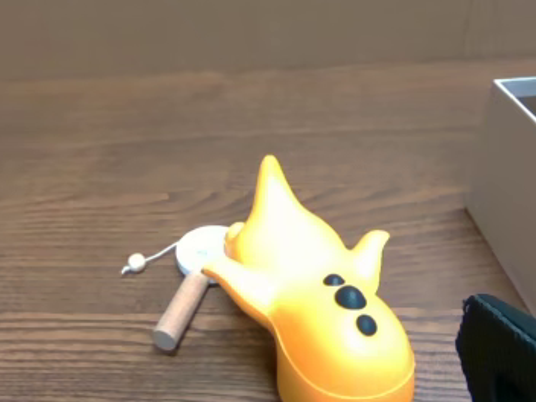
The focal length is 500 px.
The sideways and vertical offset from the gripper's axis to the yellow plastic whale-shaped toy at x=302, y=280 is 4.0 cm to the right and 9.8 cm down.
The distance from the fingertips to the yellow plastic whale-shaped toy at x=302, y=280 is 15.6 cm.
